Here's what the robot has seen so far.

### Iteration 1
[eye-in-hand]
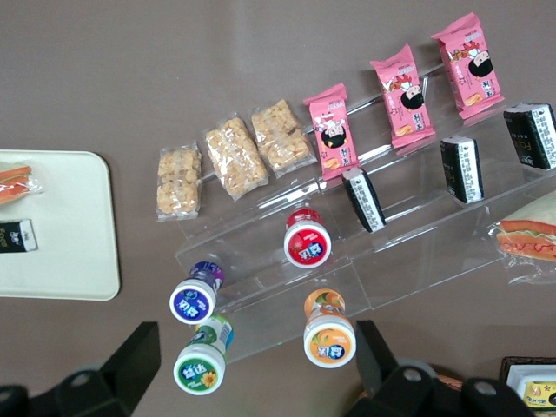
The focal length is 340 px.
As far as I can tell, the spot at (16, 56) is 52 centimetres from the camera.
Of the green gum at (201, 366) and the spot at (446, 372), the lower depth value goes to the green gum at (201, 366).
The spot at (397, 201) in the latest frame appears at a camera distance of 54 centimetres.

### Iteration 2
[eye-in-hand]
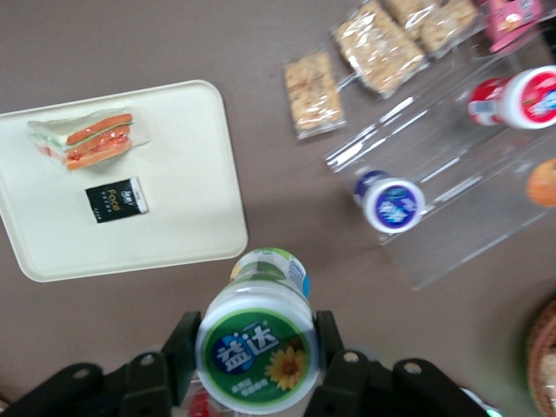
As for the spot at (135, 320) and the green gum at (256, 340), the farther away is the spot at (135, 320).
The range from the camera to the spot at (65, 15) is 46 centimetres.
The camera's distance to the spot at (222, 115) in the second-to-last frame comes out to 52 centimetres.
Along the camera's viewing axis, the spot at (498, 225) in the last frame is 51 centimetres out.
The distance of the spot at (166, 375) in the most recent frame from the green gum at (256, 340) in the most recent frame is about 4 centimetres.
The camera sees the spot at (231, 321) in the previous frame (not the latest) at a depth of 44 centimetres.
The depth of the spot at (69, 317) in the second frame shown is 57 centimetres.
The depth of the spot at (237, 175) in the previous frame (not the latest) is 50 centimetres.
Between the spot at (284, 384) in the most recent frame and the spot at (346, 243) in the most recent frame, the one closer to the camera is the spot at (284, 384) in the most recent frame.
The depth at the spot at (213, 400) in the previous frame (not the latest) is 65 centimetres.
